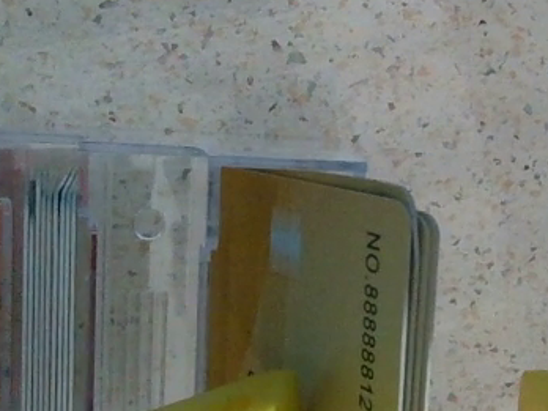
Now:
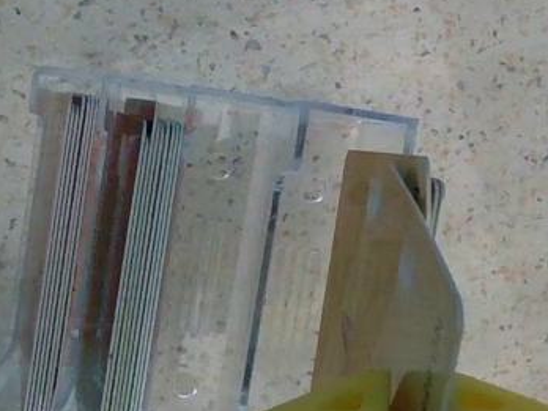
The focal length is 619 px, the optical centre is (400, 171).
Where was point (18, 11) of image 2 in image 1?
[29, 12]
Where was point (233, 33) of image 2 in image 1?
[275, 44]
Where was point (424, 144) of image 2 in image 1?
[485, 174]
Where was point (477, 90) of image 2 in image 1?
[546, 115]
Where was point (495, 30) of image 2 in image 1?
out of view
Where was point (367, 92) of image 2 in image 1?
[424, 113]
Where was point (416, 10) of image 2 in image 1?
[481, 22]
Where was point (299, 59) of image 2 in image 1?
[349, 74]
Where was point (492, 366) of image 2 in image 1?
out of view
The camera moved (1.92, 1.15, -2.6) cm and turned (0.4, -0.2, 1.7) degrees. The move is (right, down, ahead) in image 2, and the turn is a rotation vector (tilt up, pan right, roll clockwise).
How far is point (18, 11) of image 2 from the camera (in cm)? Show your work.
Match in image 1: (29, 12)
Lens distortion: too large to triangulate
Estimated depth ≈ 19.7 cm
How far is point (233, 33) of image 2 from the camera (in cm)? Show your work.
Match in image 1: (275, 44)
Lens distortion: small
Without the rotation = (275, 44) rotated by (-0.4, 0.2, -1.7) degrees = (274, 52)
Parallax in x = 274 - 233 = 41 px
Pixels from centre = 274 - 400 = -126 px
Depth = (focal length · move right - pixels from centre · move ahead) / parallax = (619 · 1.92 - (-126) · (-2.6)) / 41 = (1188.48 - 327.6) / 41 = 860.88 / 41 = 21.0 cm
